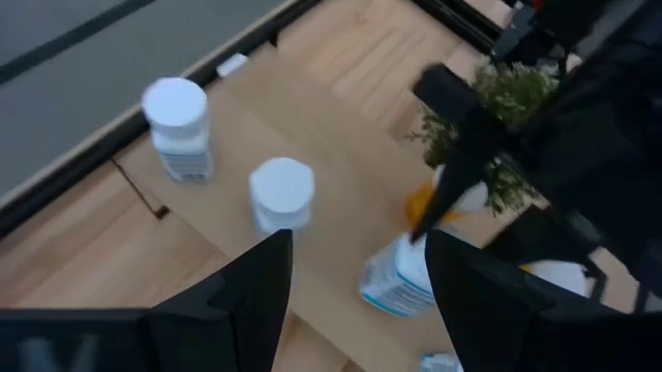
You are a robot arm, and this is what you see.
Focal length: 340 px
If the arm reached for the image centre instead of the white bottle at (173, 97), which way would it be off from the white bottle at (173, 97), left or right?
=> right
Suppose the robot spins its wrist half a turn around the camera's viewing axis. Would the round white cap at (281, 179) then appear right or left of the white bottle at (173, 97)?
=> left
